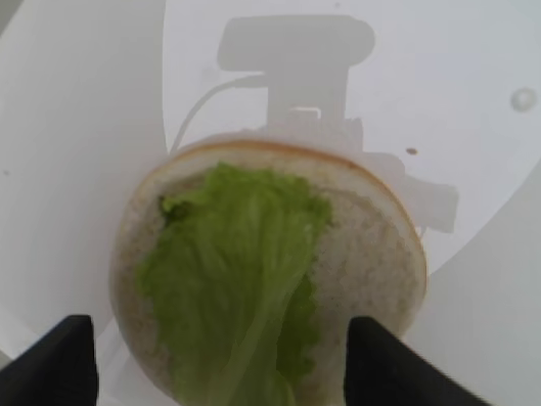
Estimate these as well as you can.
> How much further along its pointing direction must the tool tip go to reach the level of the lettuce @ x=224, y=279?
Approx. 1.2 cm.
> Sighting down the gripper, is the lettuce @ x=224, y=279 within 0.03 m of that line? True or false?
True.
